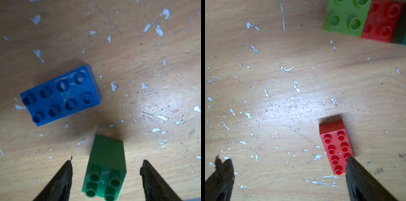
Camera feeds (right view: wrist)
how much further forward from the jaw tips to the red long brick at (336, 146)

60 mm

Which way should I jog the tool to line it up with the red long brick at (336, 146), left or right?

Right

